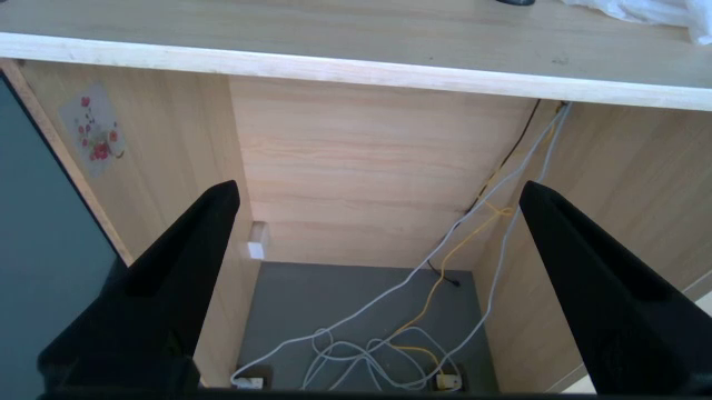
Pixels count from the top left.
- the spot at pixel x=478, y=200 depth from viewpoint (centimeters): 105.4
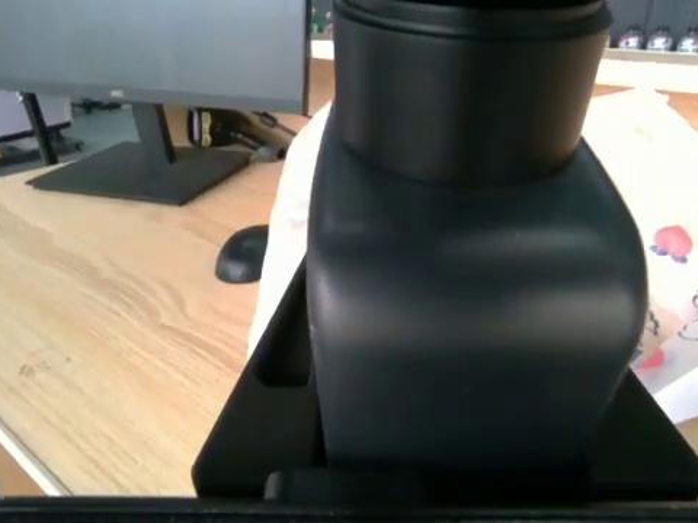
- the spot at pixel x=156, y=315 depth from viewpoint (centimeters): 39.2
